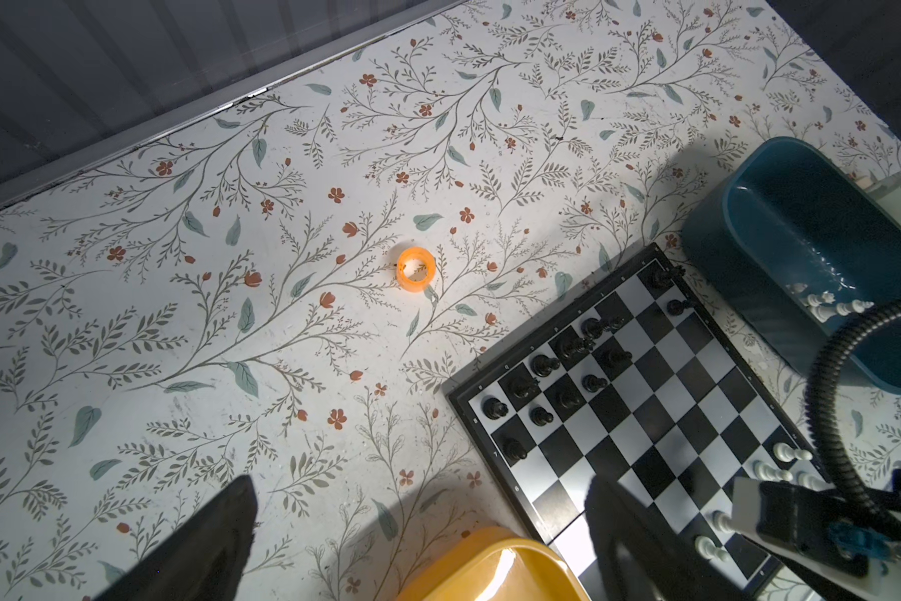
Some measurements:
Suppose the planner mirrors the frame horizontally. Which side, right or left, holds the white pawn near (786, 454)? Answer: left
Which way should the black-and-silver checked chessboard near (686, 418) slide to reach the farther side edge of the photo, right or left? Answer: left
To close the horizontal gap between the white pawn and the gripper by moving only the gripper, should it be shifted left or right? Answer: right
